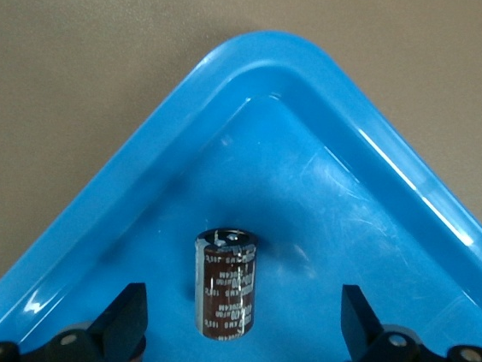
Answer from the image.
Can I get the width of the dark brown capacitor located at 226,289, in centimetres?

2.7 cm

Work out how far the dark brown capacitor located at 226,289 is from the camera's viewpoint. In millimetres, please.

150 mm

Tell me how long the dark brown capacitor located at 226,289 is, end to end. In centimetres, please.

5.2 cm

